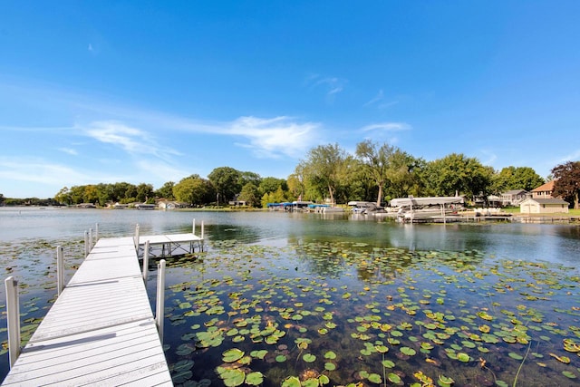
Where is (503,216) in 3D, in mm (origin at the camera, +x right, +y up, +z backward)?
(31028, -3294, -38188)

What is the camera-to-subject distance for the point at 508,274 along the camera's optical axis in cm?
1012

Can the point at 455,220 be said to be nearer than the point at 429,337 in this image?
No

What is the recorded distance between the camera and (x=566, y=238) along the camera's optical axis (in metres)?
19.6

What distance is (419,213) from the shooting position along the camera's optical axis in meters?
36.9

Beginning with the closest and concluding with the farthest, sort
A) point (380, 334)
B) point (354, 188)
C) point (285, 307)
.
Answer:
point (380, 334) → point (285, 307) → point (354, 188)

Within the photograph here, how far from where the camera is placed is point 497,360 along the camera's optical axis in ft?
15.2

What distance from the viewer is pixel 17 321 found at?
3754 mm

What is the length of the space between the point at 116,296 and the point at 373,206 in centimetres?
5608

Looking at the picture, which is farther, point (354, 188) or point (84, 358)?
point (354, 188)

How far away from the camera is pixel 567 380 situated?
13.5 ft

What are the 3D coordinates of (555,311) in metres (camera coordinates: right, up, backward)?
(6.74, -2.98, -6.65)

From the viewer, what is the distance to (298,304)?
712 centimetres

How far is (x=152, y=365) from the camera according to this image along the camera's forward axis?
3566 mm

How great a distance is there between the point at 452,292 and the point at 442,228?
74.1ft

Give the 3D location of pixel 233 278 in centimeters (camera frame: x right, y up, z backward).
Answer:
(-207, -311, -959)

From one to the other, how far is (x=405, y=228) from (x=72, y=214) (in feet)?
221

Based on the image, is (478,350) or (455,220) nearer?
(478,350)

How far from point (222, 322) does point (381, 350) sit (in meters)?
3.48

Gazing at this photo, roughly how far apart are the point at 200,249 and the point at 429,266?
12158mm

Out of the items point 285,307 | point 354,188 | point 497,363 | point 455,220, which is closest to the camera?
point 497,363

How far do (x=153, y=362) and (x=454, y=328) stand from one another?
589cm

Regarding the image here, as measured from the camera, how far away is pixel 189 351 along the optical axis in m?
4.93
